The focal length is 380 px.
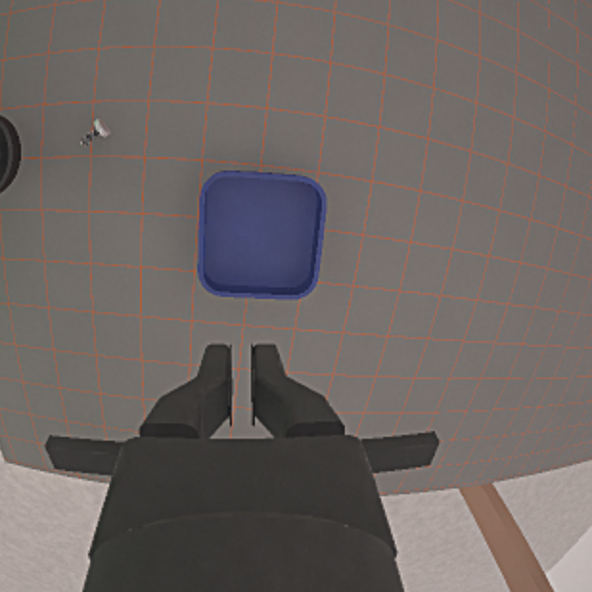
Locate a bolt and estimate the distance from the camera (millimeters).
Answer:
(94, 135), 287 millimeters

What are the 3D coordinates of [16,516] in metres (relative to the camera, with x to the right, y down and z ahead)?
(-1.738, 1.437, 1.668)

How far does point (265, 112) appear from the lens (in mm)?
317

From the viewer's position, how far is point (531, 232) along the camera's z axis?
0.404m

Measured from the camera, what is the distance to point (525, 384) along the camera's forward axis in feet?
1.621

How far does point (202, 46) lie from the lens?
285mm

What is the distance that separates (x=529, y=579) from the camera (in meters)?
0.702

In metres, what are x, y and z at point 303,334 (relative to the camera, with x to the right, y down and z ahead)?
(0.008, 0.041, 0.405)

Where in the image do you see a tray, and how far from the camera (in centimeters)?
(261, 234), 35.6 centimeters

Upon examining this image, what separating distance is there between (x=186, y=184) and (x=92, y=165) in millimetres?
94

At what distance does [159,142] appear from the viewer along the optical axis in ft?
1.022

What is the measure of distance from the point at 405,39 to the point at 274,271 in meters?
0.271

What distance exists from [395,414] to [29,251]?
47.5 centimetres

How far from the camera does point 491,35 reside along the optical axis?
31.3 cm

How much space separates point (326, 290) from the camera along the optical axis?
0.390 meters
